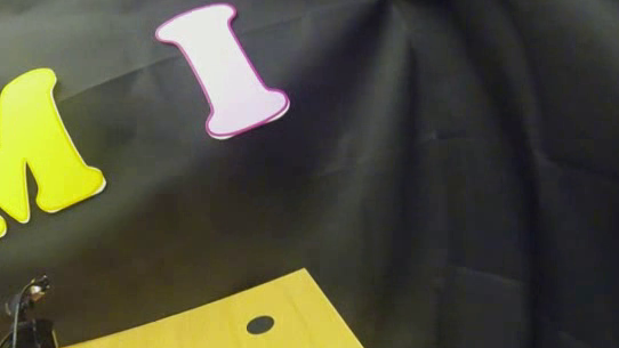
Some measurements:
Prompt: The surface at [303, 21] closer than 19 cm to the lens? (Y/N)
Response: N

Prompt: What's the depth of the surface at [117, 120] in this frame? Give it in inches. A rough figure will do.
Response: Approx. 14 in

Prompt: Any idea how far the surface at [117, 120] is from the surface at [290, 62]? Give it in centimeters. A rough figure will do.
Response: Approx. 21 cm

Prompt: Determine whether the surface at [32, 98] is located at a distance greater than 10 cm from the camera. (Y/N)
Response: Y

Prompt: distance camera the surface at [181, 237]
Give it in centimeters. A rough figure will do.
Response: Approx. 40 cm

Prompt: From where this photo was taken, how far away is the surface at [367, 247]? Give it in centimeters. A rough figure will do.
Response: Approx. 48 cm

